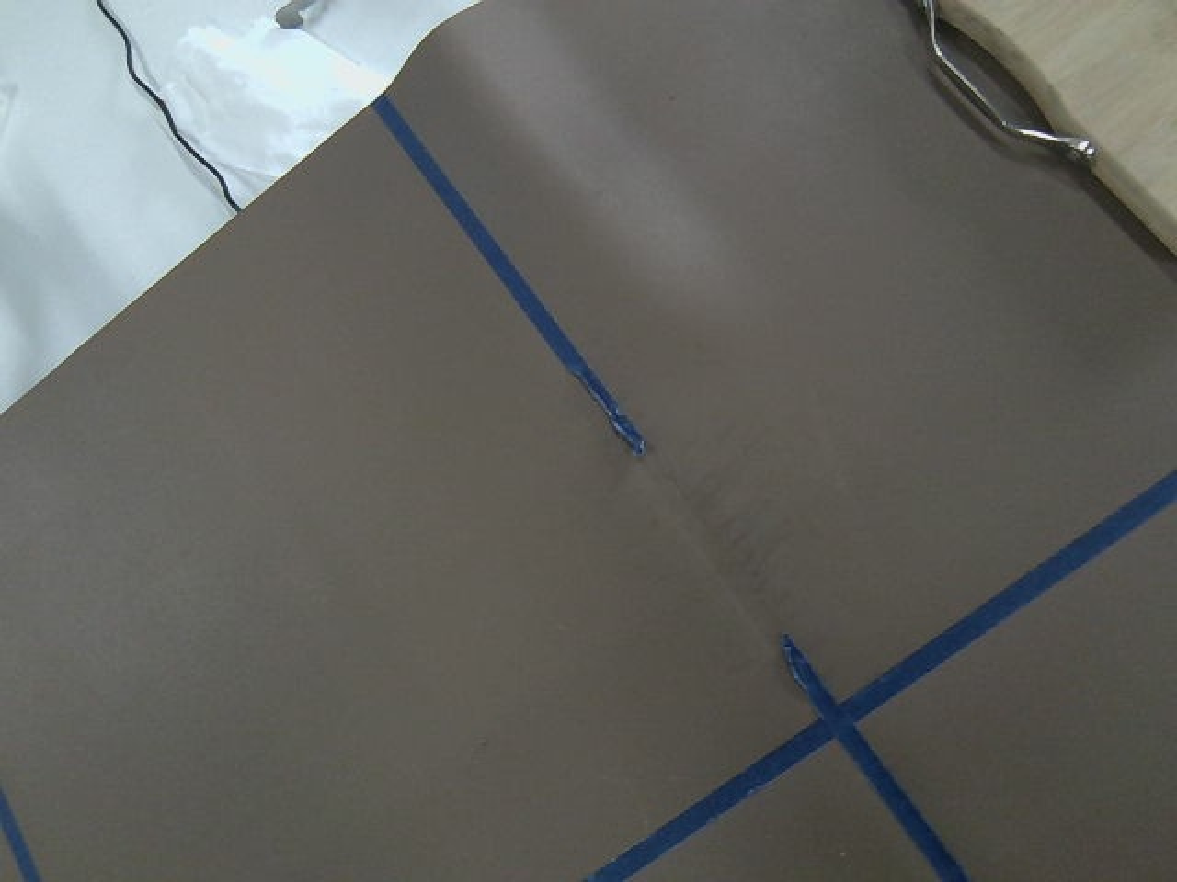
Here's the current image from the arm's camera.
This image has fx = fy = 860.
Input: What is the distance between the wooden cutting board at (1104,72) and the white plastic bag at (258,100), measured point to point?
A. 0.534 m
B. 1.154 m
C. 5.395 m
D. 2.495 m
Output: A
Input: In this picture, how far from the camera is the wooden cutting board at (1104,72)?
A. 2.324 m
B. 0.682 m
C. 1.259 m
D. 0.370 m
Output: D
